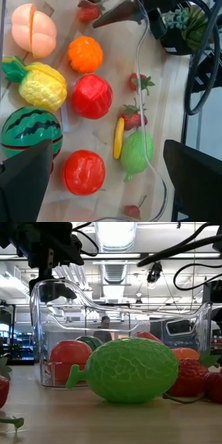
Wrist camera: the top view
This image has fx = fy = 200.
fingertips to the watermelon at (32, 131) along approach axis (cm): 7.1
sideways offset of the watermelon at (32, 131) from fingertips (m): left: 0.065
